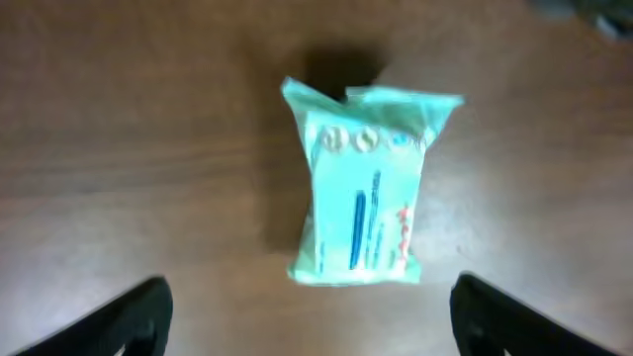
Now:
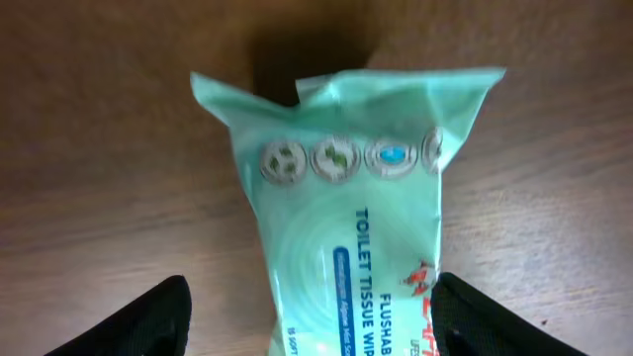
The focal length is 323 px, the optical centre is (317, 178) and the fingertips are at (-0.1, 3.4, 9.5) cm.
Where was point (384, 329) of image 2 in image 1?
[377, 242]
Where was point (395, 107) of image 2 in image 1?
[404, 112]
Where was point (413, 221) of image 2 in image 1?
[405, 181]
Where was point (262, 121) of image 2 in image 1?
[323, 111]
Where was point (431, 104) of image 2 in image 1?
[423, 112]
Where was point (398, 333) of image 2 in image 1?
[384, 245]
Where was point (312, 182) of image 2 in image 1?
[350, 152]
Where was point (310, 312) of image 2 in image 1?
[336, 232]
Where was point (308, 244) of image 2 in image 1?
[342, 189]
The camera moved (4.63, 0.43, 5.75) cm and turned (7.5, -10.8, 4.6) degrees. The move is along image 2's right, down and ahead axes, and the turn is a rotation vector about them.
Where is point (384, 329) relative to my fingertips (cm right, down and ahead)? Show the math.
Same point in image 1: (377, 242)
Lens distortion: small
Without the rotation = (377, 242) rotated by (-7.5, 10.8, -4.6) degrees = (454, 284)
Disparity in x = 454 − 384 = 70 px
Pixels from centre = 454 − 317 = 137 px
Depth = (focal length × move right − pixels from centre × move ahead) ÷ disparity = (323 × 4.63 − 137 × 5.75) ÷ 70 = (1495.49 − 787.75) ÷ 70 = 707.74 ÷ 70 = 10.1 cm
Right of the camera = (x − centre x) × depth ÷ focal length = (384 − 317) × 10.1 ÷ 323 = 2.1 cm
Down from the camera = (y − centre y) × depth ÷ focal length = (329 − 178) × 10.1 ÷ 323 = 4.7 cm
Offset = (right, down, depth) − fingertips = (2.1, 4.7, 10.1) − (-0.1, 3.4, 9.5) = (2.2, 1.3, 0.6) cm
Between the fingers? maybe
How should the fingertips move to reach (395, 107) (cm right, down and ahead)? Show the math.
Same point in image 1: (404, 112)
Lens distortion: small
Without the rotation = (404, 112) rotated by (-7.5, 10.8, -4.6) degrees = (467, 143)
Disparity in x = 467 − 395 = 72 px
Pixels from centre = 467 − 317 = 150 px
Depth = (focal length × move right − pixels from centre × move ahead) ÷ disparity = (323 × 4.63 − 150 × 5.75) ÷ 72 = (1495.49 − 862.5) ÷ 72 = 632.99 ÷ 72 = 8.8 cm
Right of the camera = (x − centre x) × depth ÷ focal length = (395 − 317) × 8.8 ÷ 323 = 2.1 cm
Down from the camera = (y − centre y) × depth ÷ focal length = (107 − 178) × 8.8 ÷ 323 = -1.9 cm
Offset = (right, down, depth) − fingertips = (2.1, -1.9, 8.8) − (-0.1, 3.4, 9.5) = (2.2, -5.3, -0.7) cm
Between the fingers? no
